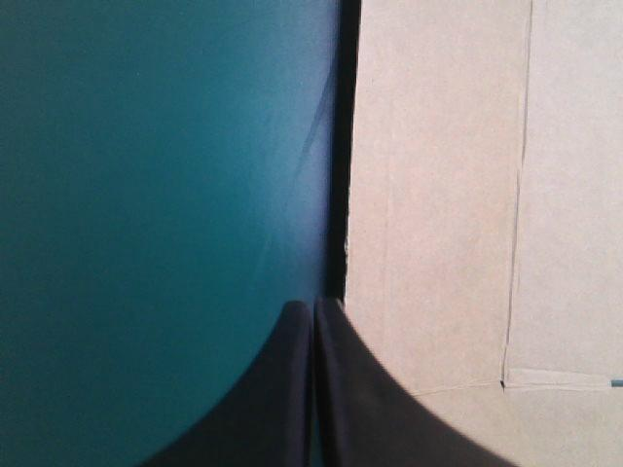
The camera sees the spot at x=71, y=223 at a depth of 0.223 m.
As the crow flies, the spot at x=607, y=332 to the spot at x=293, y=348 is 0.229 m.
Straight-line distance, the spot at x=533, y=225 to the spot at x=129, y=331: 0.207 m.
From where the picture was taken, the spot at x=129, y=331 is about 0.229 m away.
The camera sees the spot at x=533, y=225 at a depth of 0.248 m.
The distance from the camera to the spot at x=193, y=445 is 0.063 m.
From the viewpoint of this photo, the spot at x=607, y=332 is 0.253 m away.
